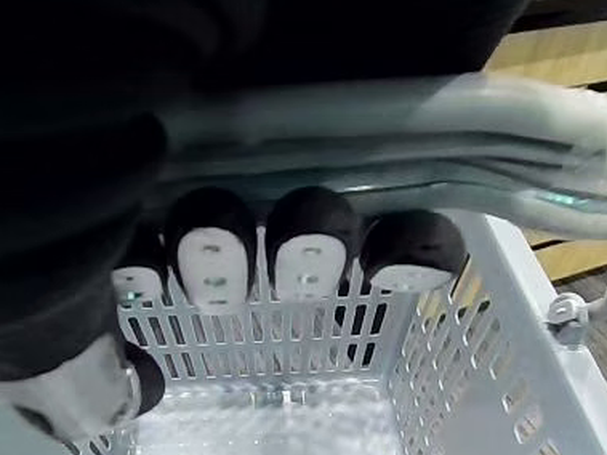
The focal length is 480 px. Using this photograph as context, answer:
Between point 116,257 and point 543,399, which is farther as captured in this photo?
point 543,399

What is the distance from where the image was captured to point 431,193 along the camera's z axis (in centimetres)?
9.1

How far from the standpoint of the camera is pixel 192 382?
0.358 m

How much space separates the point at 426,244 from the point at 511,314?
0.136 m

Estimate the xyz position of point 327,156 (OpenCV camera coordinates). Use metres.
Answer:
(0.004, -0.012, 0.086)

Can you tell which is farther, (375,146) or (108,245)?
(375,146)

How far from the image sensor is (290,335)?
0.344m

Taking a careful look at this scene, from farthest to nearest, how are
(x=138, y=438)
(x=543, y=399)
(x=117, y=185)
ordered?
(x=138, y=438), (x=543, y=399), (x=117, y=185)

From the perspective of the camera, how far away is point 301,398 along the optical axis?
1.204 feet

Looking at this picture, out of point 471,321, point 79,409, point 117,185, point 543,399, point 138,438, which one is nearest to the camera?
point 117,185

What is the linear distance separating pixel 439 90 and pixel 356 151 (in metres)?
0.014

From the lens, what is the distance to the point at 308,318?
333 mm

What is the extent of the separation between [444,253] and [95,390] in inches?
2.68

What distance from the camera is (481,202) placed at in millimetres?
92

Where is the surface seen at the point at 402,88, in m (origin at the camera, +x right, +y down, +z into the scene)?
(0.014, -0.020, 0.082)

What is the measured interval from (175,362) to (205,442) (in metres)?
0.064

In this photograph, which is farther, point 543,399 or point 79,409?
point 543,399

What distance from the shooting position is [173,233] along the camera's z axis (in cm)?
8.3

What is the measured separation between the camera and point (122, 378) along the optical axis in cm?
8.6

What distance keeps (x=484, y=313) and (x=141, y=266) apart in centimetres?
18.8

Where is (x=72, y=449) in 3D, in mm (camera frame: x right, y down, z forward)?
(-140, 134, 261)

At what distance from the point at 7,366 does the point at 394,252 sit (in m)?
0.069

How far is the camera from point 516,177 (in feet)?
0.290
